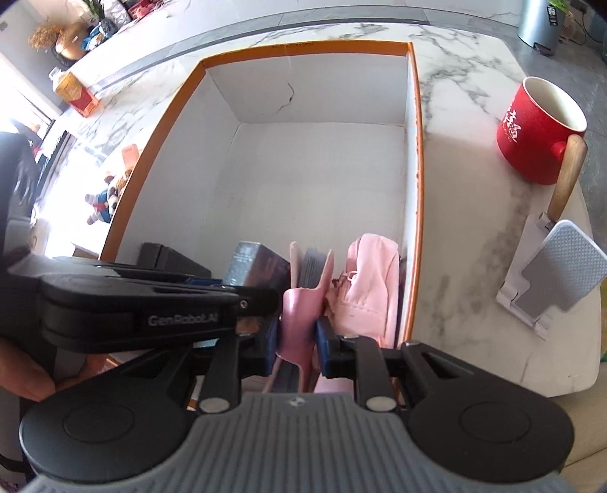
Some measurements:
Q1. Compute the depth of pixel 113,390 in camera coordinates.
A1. 53 millimetres

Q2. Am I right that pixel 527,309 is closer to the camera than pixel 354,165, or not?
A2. yep

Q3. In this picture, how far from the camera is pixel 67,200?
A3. 421 millimetres

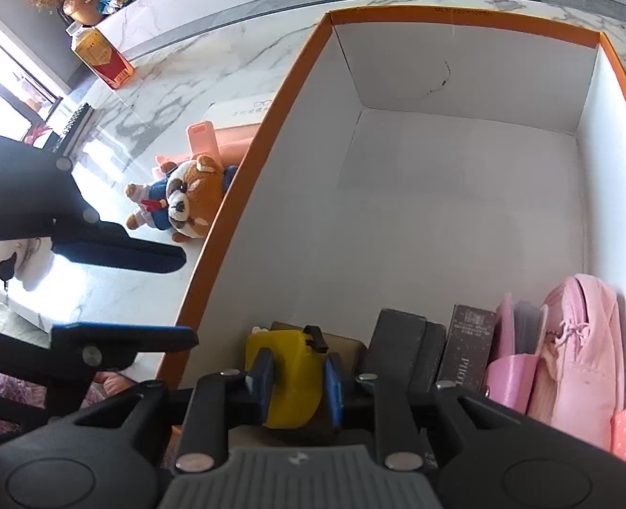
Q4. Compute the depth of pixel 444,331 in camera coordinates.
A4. 158 millimetres

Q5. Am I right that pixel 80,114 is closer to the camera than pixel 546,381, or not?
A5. nope

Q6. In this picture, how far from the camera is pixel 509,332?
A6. 145 millimetres

